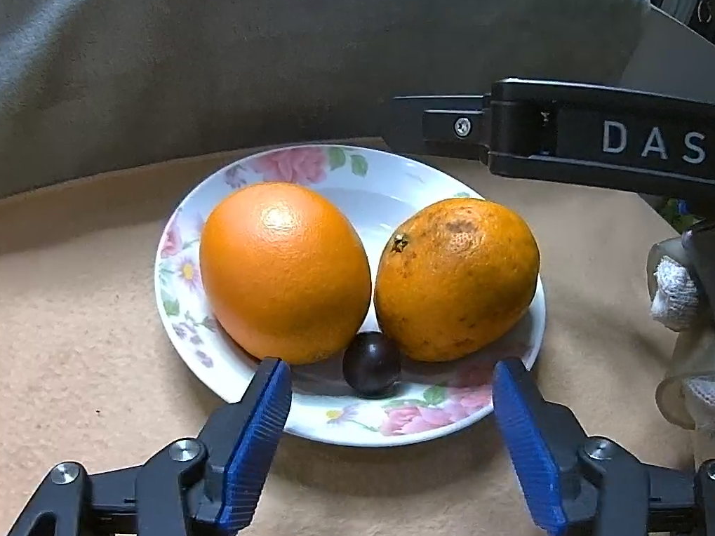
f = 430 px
Is a small cleared corner of the counter enough for the smooth bright orange at (x=285, y=264) if it's enough for the small dark purple fruit at (x=371, y=363)?
Answer:
no
Would a photo of the smooth bright orange at (x=285, y=264) taken from the same distance as one of the small dark purple fruit at (x=371, y=363) show it larger?
Answer:
yes
